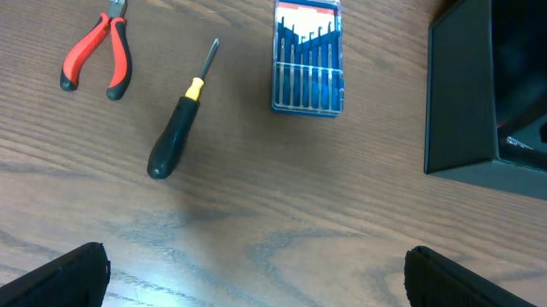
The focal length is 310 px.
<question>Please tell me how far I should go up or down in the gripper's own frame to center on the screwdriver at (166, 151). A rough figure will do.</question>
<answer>down by 0.04 m</answer>
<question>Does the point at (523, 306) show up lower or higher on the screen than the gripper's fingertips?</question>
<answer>lower</answer>
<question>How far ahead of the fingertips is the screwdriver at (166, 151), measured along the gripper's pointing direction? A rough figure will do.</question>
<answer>0.16 m</answer>
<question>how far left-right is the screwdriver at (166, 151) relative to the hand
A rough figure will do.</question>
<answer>left by 0.08 m</answer>
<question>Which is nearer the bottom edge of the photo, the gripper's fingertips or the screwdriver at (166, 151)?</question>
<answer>the gripper's fingertips</answer>
